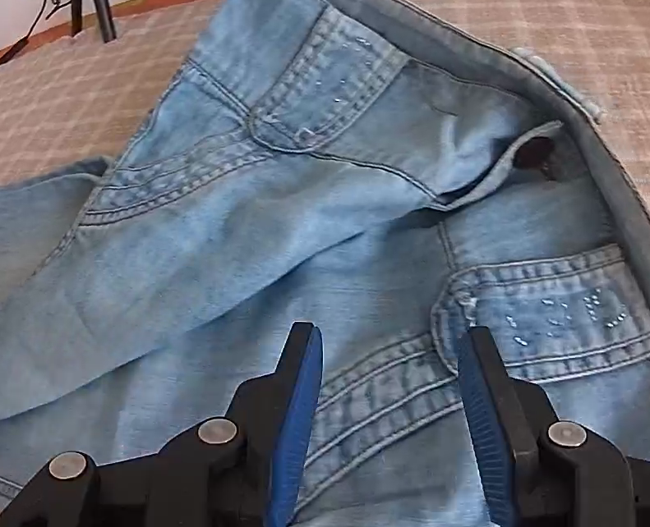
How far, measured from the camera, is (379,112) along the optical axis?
0.26 metres

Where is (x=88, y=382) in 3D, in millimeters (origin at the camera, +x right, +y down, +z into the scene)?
(-119, 61, 233)

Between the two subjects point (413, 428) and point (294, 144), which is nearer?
point (413, 428)

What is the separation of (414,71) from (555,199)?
0.338 ft

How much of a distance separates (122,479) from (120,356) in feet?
0.57

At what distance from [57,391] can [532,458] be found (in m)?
0.23

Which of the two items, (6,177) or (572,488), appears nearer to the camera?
(572,488)

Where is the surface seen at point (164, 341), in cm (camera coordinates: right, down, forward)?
(-7.6, 3.8, 23.4)

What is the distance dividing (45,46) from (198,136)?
487 millimetres

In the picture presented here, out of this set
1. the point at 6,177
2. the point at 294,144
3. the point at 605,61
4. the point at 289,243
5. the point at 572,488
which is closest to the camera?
the point at 572,488

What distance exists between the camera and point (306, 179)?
246mm

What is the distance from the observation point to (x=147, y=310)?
23.5cm

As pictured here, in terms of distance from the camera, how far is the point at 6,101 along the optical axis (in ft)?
1.65

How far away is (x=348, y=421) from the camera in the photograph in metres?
0.20

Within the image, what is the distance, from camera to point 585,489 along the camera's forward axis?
0.205 feet

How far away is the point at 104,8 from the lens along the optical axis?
0.50m

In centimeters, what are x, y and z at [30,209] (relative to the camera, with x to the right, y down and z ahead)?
(-22.4, -3.3, 34.1)

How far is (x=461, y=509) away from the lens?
0.17 meters

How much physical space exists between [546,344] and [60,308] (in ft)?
0.75

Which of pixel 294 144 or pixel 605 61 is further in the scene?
pixel 605 61

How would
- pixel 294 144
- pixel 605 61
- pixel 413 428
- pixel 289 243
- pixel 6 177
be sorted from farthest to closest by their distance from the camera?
pixel 6 177, pixel 605 61, pixel 294 144, pixel 289 243, pixel 413 428

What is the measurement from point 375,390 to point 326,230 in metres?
0.07

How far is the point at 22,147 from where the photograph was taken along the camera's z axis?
41.7 cm
